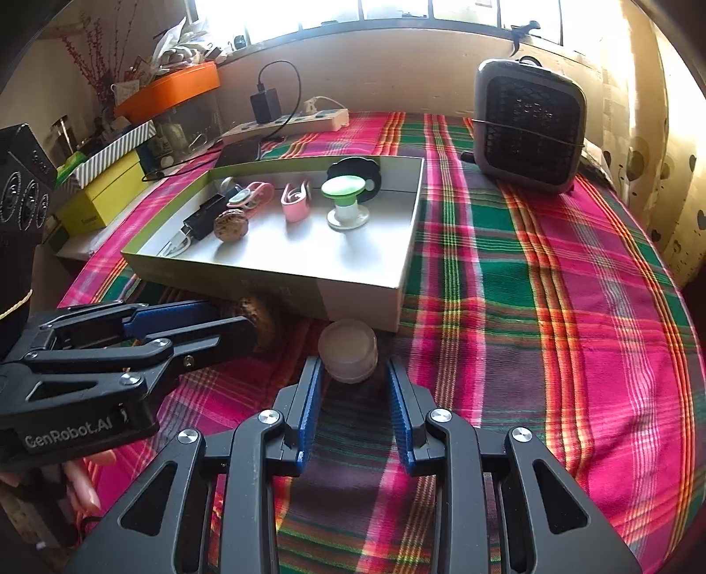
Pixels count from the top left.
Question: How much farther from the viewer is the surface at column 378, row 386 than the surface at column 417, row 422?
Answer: Looks like 5.1 centimeters.

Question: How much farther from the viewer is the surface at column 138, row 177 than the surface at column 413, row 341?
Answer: Looks like 24.9 centimeters.

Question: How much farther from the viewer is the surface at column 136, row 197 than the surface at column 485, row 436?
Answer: Looks like 32.2 centimeters.

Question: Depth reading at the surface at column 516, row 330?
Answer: 13.2 centimeters, roughly.

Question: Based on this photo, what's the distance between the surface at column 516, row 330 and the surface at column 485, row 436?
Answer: roughly 8.6 centimeters

